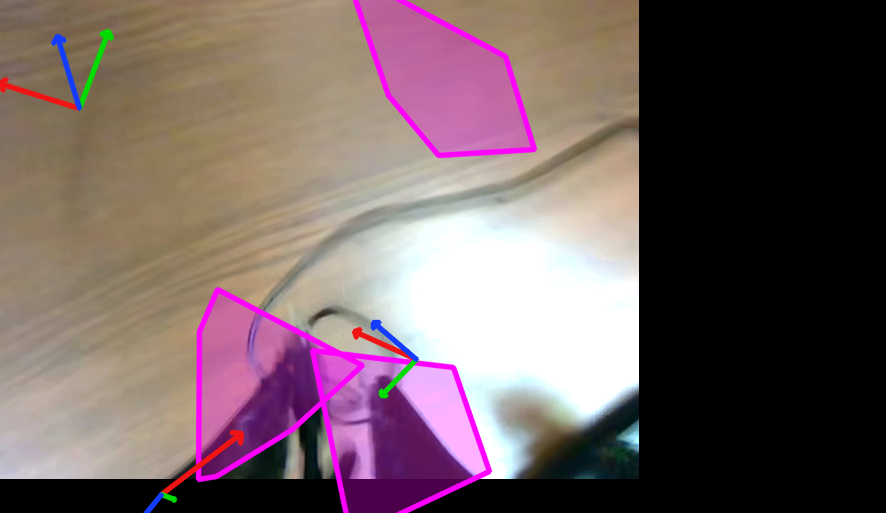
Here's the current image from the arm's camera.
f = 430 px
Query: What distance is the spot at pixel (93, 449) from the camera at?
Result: 29.9 cm or so.
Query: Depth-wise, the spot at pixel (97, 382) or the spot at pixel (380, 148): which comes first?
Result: The spot at pixel (97, 382) is nearer.
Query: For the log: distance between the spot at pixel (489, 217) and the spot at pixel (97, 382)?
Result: Estimated: 33.8 cm.
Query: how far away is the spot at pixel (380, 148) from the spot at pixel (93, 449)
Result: It's about 30.0 cm.
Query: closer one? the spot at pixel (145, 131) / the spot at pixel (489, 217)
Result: The spot at pixel (145, 131) is closest.
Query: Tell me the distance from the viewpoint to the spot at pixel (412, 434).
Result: It's about 6.7 cm away.
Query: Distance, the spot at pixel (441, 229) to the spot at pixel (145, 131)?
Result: They're about 24.4 cm apart.
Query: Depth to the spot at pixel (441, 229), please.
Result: 37.2 cm or so.
